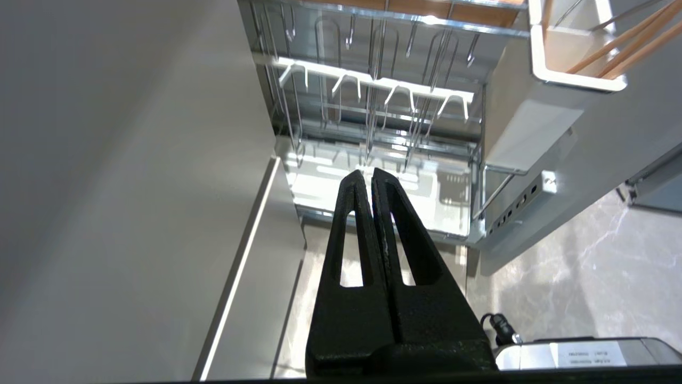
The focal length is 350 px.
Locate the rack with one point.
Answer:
(372,90)

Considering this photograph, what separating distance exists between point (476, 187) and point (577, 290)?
0.381m

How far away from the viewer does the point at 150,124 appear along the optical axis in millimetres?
192

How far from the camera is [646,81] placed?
33.1 cm

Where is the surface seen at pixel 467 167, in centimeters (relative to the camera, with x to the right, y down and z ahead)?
(27.7, -7.0, 73.7)

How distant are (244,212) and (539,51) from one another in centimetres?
32.6

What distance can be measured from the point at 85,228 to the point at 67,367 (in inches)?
2.68

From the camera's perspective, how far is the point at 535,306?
30.60 inches

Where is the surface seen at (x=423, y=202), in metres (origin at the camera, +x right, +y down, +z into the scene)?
(0.174, 0.006, 0.698)

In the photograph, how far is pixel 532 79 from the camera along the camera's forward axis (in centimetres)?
33.1

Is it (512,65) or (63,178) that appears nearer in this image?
(63,178)

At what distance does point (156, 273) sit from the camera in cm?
22.5

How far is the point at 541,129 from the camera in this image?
37.1cm

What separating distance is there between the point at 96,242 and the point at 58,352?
0.168ft

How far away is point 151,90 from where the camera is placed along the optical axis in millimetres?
189

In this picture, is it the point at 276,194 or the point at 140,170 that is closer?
the point at 140,170

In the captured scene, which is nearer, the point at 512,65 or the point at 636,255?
the point at 512,65

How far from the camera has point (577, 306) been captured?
774 mm
